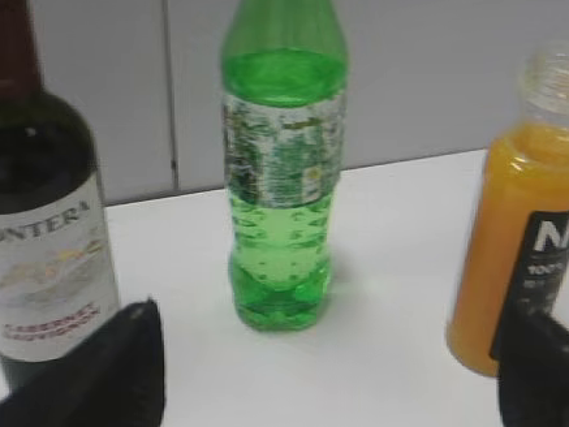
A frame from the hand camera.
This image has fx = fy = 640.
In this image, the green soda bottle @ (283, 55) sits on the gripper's left.
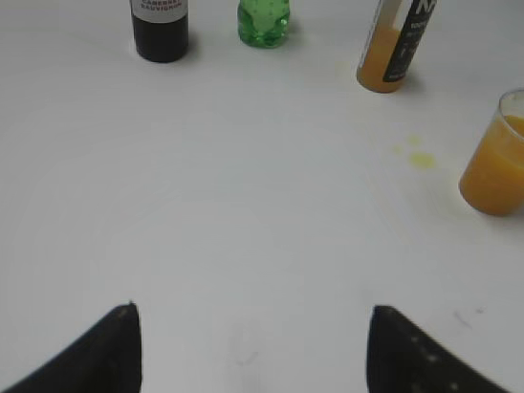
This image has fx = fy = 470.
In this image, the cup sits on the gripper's right.
